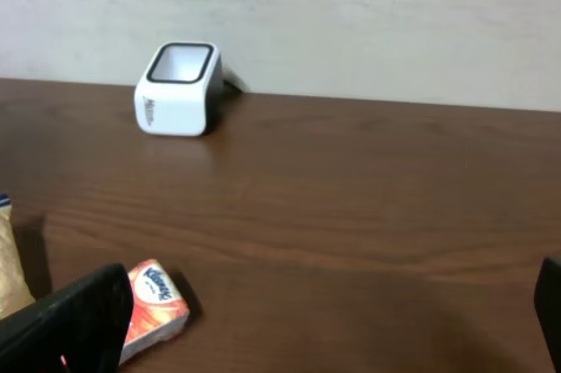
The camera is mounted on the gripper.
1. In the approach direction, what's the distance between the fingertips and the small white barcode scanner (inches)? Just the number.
15.5
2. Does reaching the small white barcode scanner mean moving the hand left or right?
left
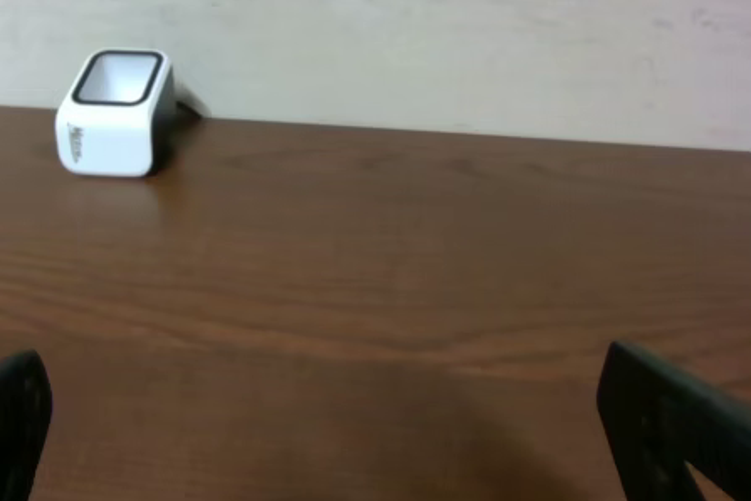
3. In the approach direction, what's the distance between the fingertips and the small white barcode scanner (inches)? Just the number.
15.4
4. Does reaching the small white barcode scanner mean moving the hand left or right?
left
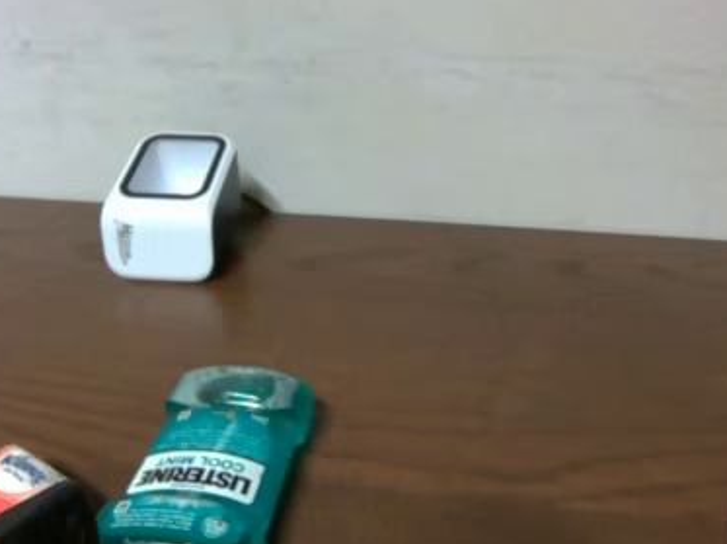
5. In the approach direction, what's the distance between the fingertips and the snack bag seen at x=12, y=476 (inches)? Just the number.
5.9
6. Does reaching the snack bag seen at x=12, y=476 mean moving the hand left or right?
left
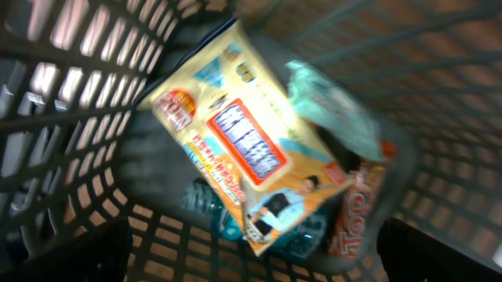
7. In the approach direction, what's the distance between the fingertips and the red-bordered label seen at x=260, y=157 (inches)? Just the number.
6.0
